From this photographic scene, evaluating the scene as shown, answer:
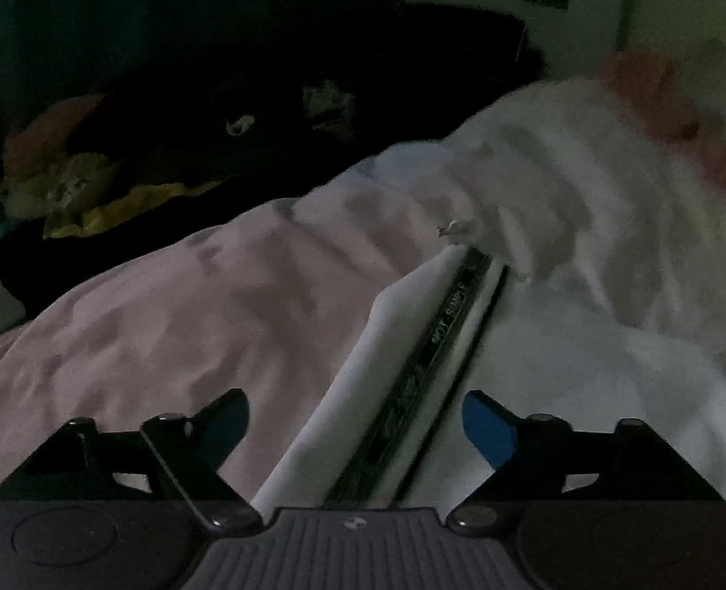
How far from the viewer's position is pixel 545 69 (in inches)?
48.23

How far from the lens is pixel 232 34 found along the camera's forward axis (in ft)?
3.56

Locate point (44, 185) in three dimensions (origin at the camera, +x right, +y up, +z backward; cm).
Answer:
(-72.8, 25.1, -72.3)

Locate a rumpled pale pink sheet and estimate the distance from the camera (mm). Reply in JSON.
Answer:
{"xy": [197, 310], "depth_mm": 234}

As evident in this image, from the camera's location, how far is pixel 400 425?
183 millimetres

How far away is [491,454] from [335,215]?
223mm

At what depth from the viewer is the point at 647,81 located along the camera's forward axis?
0.53m

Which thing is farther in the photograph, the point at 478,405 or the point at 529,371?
the point at 529,371

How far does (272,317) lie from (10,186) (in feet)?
3.41

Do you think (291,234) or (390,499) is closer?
(390,499)

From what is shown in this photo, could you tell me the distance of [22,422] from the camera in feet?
0.55

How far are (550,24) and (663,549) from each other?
156.9 cm

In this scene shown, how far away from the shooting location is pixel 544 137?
17.15 inches

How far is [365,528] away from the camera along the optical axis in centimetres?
5.7

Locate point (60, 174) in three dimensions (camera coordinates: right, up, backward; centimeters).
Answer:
(-67.4, 27.0, -72.2)

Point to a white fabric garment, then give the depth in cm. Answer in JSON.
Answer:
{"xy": [602, 382], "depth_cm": 21.7}

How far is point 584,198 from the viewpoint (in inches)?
13.84

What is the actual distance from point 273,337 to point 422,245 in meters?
0.13

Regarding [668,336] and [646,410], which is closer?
[646,410]
